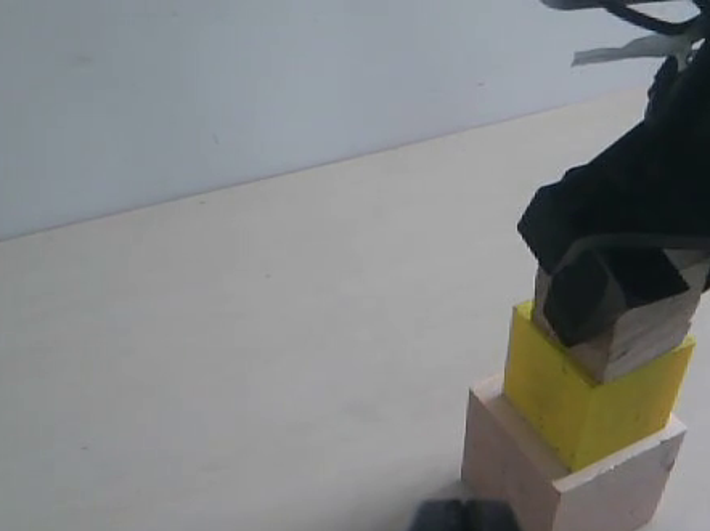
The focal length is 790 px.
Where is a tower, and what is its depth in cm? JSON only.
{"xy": [582, 435], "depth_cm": 35.2}
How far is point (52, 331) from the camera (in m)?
0.529
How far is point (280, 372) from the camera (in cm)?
51.4
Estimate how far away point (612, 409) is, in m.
0.351
